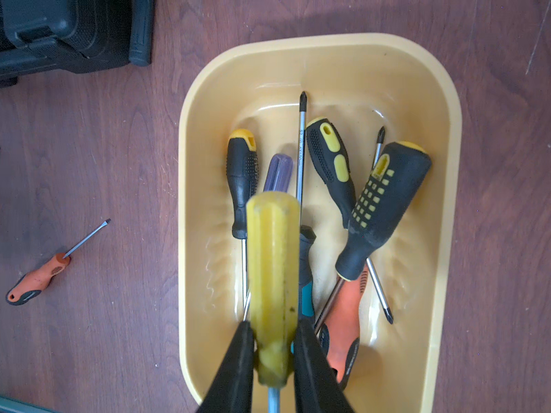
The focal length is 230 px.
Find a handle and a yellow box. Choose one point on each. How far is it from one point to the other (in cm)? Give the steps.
Handle: pixel (329, 155), depth ≈ 16.9 cm
Yellow box: pixel (372, 81), depth ≈ 15.9 cm
Difference across the image ≈ 5.4 cm
Depth difference = 16.9 - 15.9 = 1.0 cm
Distance = √(difference across the image² + depth difference²) = √(5.4² + 1.0²) = 5.5 cm
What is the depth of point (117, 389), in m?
0.272
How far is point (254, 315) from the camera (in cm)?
7.6
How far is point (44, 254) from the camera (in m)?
0.276
